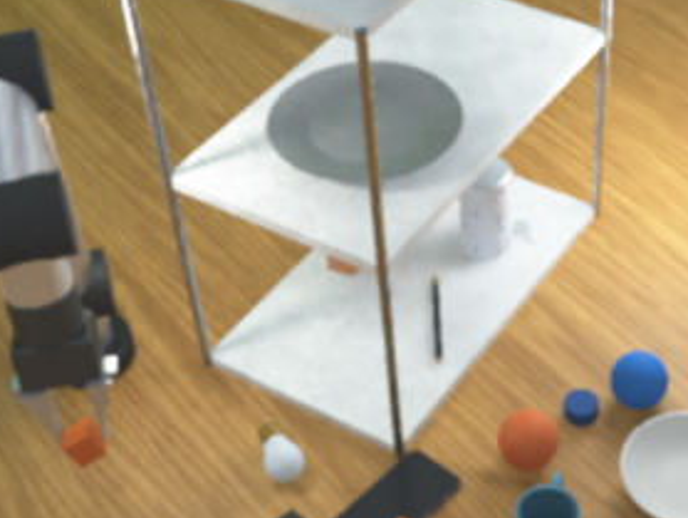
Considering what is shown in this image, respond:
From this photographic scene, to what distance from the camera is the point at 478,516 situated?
58.50 inches

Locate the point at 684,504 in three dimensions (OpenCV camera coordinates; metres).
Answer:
(0.360, 0.261, 1.466)

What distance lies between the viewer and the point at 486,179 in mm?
1673

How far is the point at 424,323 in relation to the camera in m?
1.679

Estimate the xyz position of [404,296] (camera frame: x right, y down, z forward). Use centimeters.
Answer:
(7.4, 4.5, 171.5)

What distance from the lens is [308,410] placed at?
5.287ft

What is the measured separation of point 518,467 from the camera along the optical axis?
149.6cm

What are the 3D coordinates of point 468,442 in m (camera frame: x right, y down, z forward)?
(0.139, 0.204, 1.560)

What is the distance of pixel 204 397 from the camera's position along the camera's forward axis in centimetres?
164.4

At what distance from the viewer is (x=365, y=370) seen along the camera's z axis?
5.356 ft

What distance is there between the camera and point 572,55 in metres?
1.585

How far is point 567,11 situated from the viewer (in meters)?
2.159

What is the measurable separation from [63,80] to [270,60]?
0.306 m
